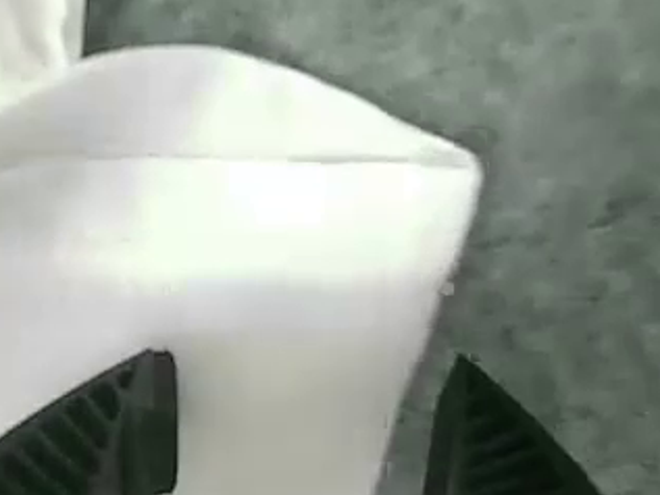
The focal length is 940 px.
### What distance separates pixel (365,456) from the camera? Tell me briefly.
139 millimetres or so.

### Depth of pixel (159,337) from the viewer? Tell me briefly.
It's roughly 129 millimetres from the lens.

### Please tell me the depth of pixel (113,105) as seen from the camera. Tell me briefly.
About 115 millimetres.

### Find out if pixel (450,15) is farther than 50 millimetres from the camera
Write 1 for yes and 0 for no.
1

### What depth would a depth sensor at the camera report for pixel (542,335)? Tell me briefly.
Depth: 134 millimetres.

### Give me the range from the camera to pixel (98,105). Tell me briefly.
Looks like 115 millimetres.

